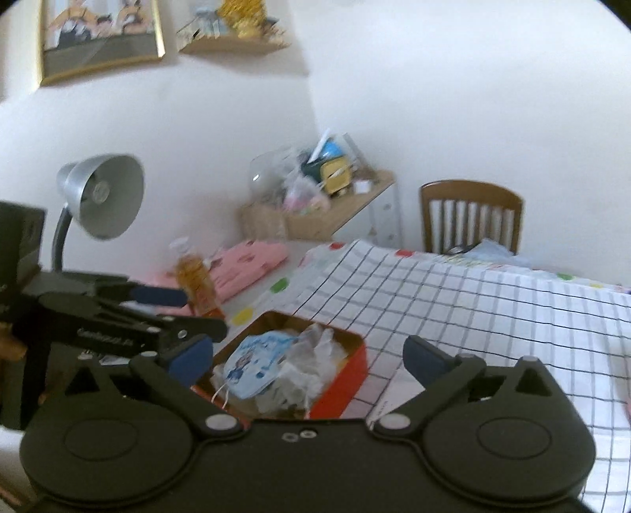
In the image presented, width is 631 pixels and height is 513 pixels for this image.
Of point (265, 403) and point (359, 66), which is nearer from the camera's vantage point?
point (265, 403)

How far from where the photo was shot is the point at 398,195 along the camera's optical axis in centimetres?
126.0

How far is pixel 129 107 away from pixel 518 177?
135.4 centimetres

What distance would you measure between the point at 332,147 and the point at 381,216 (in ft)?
1.262

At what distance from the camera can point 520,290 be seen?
45.0 cm

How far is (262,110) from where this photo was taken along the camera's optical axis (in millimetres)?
1001

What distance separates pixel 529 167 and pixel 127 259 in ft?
4.626

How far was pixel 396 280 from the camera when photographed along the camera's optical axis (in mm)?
576

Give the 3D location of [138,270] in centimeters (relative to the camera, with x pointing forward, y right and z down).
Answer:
(71.5, -47.4, 0.4)

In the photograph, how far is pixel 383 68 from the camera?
99.2cm

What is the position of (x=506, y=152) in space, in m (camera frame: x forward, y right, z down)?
(0.891, 0.768, -0.458)

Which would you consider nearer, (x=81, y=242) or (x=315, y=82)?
(x=81, y=242)

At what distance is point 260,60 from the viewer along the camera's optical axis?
0.942 meters

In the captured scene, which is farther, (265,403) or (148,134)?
(148,134)

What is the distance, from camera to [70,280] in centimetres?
17.7

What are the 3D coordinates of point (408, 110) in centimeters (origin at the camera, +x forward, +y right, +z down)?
(103.7, 40.6, -65.4)

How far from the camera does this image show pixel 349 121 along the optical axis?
47.49 inches

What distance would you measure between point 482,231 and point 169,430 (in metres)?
1.250

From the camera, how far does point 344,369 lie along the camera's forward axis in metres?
0.332

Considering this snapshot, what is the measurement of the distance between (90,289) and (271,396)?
0.238 meters

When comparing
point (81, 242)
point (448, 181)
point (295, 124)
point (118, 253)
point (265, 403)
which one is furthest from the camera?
point (295, 124)

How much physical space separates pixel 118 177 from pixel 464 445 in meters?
0.504

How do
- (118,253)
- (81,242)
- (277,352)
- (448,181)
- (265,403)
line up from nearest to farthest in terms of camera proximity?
(265,403)
(277,352)
(81,242)
(118,253)
(448,181)
